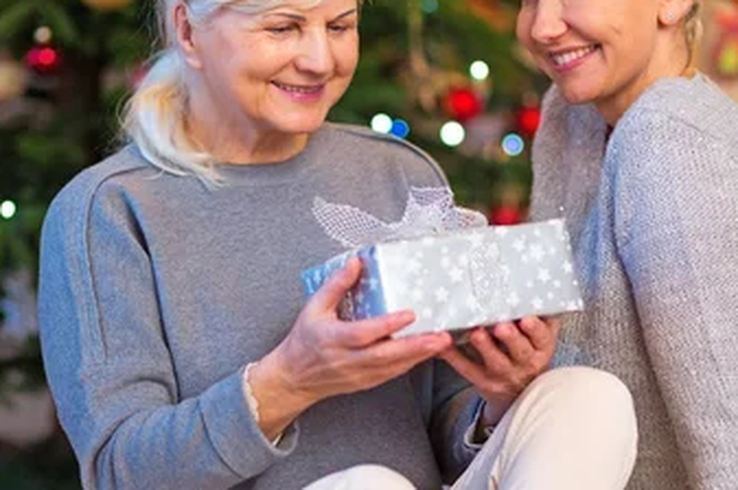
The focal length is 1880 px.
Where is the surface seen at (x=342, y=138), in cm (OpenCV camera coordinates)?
(-3, -11, 191)

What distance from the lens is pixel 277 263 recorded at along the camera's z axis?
5.88 ft

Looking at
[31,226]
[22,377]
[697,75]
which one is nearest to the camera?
[697,75]

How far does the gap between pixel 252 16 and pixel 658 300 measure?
458 mm

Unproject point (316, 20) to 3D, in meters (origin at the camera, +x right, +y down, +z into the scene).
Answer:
(-0.05, -0.21, 1.76)

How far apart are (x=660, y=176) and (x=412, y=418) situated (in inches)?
13.4

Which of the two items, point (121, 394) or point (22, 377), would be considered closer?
point (121, 394)

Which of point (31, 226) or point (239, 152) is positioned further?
point (31, 226)

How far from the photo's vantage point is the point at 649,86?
1.86 m

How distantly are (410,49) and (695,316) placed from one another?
55.5 inches

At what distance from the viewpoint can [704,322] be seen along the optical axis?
1701 mm

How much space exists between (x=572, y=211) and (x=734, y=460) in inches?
14.4

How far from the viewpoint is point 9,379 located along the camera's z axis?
3322mm

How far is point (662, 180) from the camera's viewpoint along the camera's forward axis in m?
1.73

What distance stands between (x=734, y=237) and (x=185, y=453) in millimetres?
539

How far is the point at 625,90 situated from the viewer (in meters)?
1.91

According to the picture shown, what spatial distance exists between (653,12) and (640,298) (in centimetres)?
31

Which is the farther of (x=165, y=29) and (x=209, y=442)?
(x=165, y=29)

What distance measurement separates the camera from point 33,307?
9.97 feet

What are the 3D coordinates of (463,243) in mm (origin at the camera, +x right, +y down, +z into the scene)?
(80, -1, 1592)

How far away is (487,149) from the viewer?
128 inches

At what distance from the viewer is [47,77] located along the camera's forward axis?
3.32 meters

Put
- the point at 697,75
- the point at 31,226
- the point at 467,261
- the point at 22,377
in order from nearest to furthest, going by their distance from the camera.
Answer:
the point at 467,261, the point at 697,75, the point at 31,226, the point at 22,377
